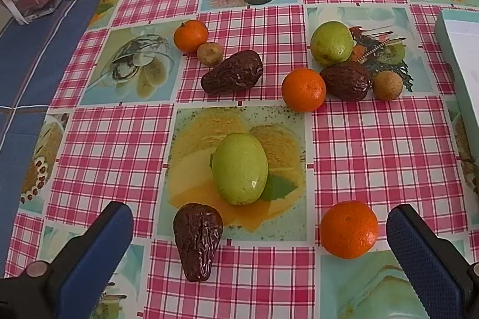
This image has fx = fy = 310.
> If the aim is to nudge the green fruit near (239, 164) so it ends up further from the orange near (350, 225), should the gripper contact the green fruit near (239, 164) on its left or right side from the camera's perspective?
right
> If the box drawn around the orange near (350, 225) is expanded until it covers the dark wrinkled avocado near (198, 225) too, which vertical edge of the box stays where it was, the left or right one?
right
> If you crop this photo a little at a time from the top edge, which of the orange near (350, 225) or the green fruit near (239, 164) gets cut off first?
the green fruit
